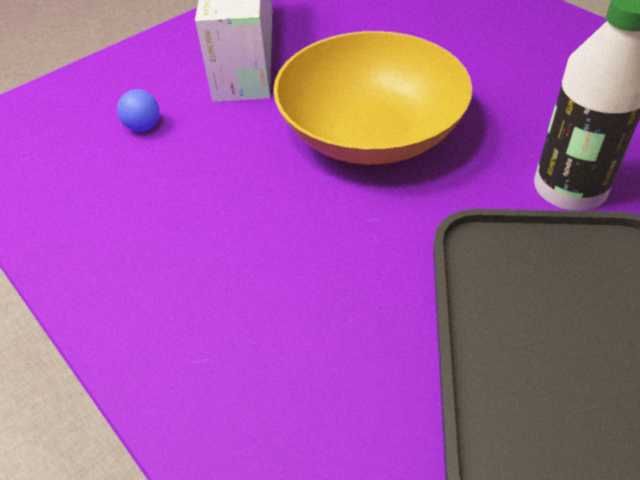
Prompt: depth of the box at x=236, y=47
(in centimeters) A rough figure will do. Write numbers in words.
Response: Sixty centimetres.

Prompt: depth of the bowl at x=372, y=96
(in centimeters) A rough figure will do. Write numbers in words.
Response: Sixty-three centimetres.

Prompt: depth of the ball at x=138, y=110
(in centimeters) A rough figure will do. Write numbers in words.
Response: Fifty-nine centimetres.

